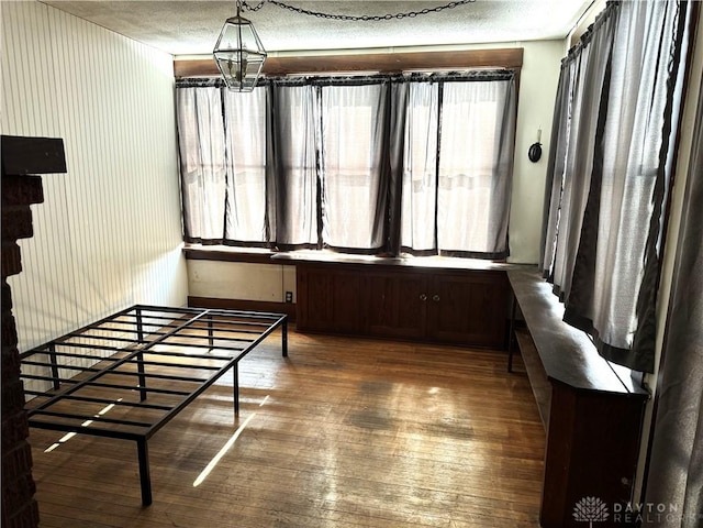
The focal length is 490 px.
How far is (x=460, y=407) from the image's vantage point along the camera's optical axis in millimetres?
3293

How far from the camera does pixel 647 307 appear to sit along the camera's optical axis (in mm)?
1889

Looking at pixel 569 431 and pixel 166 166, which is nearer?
pixel 569 431

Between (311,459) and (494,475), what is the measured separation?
97cm

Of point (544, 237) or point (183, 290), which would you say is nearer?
point (544, 237)

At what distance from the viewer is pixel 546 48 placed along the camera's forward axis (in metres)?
4.15

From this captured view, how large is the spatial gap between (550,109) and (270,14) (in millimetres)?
2443

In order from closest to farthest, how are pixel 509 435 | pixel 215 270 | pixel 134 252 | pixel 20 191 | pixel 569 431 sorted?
pixel 20 191
pixel 569 431
pixel 509 435
pixel 134 252
pixel 215 270

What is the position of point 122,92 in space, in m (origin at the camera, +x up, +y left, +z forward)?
(1.43, 1.91, 4.10)

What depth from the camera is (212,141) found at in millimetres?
4840

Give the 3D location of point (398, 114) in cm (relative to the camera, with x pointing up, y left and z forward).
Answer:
(133, -42, 438)

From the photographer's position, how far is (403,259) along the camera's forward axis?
4.59 metres

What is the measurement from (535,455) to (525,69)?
3.14m

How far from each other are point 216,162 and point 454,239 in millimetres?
2435

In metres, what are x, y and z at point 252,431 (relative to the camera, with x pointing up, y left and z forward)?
(-1.00, 0.60, 2.94)

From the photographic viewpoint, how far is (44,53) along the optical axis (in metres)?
3.31

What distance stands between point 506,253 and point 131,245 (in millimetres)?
3327

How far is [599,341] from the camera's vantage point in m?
2.14

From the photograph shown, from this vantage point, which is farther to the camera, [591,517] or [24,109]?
[24,109]

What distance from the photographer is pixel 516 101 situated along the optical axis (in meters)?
4.21

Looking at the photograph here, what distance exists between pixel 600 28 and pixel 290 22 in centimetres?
216

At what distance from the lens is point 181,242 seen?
202 inches

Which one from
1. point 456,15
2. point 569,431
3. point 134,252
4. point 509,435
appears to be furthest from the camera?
point 134,252
